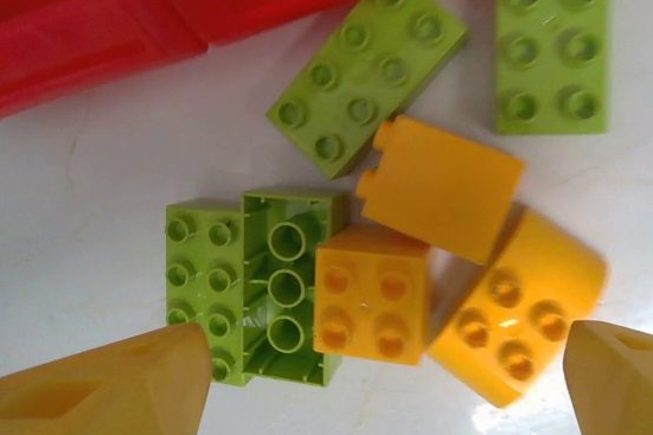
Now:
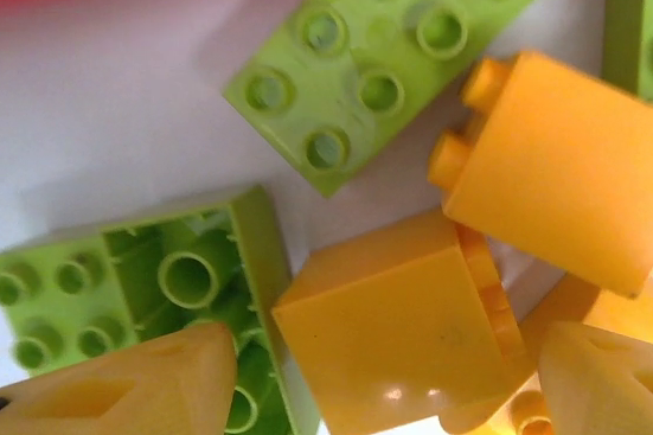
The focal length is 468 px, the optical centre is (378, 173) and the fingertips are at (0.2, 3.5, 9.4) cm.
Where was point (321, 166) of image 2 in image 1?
[325, 157]
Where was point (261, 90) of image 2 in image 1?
[288, 112]
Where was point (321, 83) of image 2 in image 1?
[324, 106]
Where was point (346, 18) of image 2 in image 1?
[337, 65]
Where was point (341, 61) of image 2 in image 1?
[335, 91]
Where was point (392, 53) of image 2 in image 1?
[366, 85]
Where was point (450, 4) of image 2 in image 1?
[398, 53]
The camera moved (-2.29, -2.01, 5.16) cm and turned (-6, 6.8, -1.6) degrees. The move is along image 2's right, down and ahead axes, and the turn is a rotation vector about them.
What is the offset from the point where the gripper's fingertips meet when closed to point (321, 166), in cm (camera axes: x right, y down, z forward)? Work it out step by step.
In image 1: (325, 157)
Lens distortion: small
Without the rotation = (325, 157) rotated by (6, -6.8, 1.6) degrees = (268, 104)
Parallax in y = 104 - 166 = -62 px
Pixels from centre = 104 - 173 = -69 px
Depth = (focal length × move down - pixels from centre × move ahead) / parallax = (468 × (-2.01) - (-69) × 5.16) / (-62) = (-940.68 - (-356.04)) / (-62) = -584.64 / (-62) = 9.4 cm
Right of the camera = (x - centre x) × depth / focal length = (321 - 378) × 9.4 / 468 = -1.1 cm
Down from the camera = (y - centre y) × depth / focal length = (166 - 173) × 9.4 / 468 = -0.1 cm
Offset = (right, down, depth) - fingertips = (-1.1, -0.1, 9.4) - (0.2, 3.5, 9.4) = (-1.3, -3.6, 0.0) cm
Is that point where the fingertips would close? no
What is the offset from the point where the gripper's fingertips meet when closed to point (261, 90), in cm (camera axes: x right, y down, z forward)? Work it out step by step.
In image 1: (288, 112)
Lens distortion: small
Without the rotation = (288, 112) rotated by (6, -6.8, 1.6) degrees = (229, 55)
Parallax in y = 55 - 90 = -35 px
Pixels from centre = 55 - 173 = -118 px
Depth = (focal length × move down - pixels from centre × move ahead) / parallax = (468 × (-2.01) - (-118) × 5.16) / (-35) = (-940.68 - (-608.88)) / (-35) = -331.8 / (-35) = 9.5 cm
Right of the camera = (x - centre x) × depth / focal length = (261 - 378) × 9.5 / 468 = -2.4 cm
Down from the camera = (y - centre y) × depth / focal length = (90 - 173) × 9.5 / 468 = -1.7 cm
Offset = (right, down, depth) - fingertips = (-2.4, -1.7, 9.5) - (0.2, 3.5, 9.4) = (-2.6, -5.2, 0.1) cm
Is that point where the fingertips would close? no
